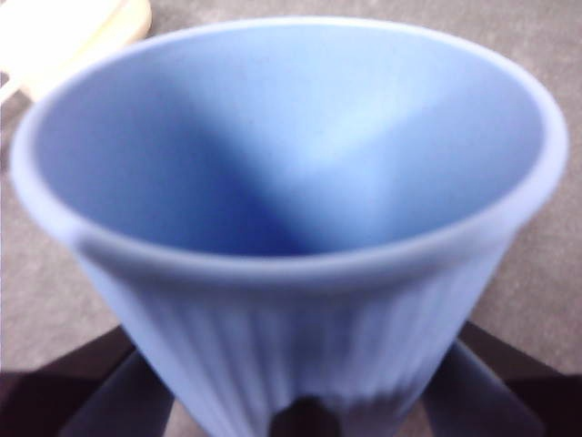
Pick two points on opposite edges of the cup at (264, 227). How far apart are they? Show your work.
Actual size ≈ 7.9 cm
Edges: (130, 335), (488, 50)
Size in pixels = sqrt((488 - 130)^2 + (335 - 50)^2) = 458 px
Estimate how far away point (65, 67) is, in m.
0.203
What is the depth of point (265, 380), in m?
0.059
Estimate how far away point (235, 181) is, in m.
0.109
